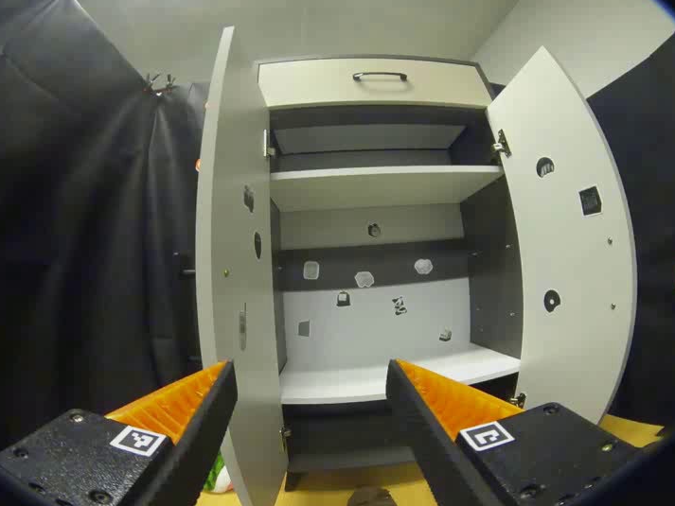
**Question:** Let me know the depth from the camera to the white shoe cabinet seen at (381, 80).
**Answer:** I'd say 53.6 cm.

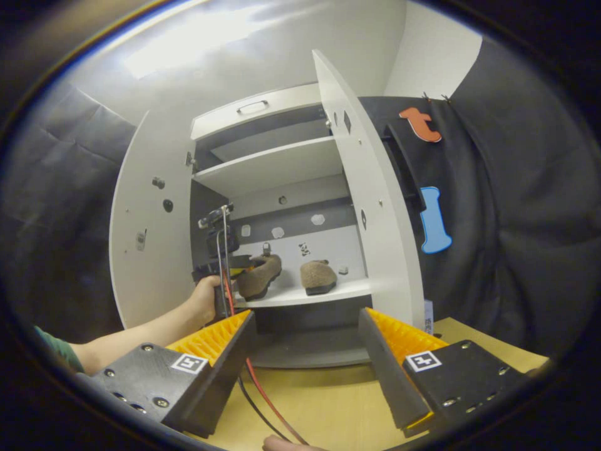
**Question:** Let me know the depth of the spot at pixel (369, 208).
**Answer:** I'd say 29.2 cm.

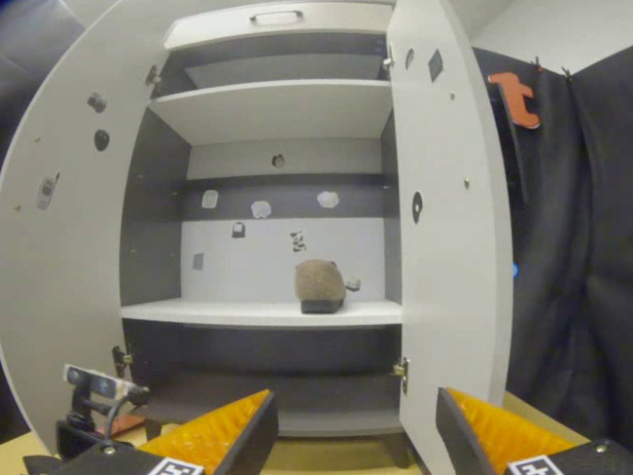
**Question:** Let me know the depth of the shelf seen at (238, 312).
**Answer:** I'd say 45.8 cm.

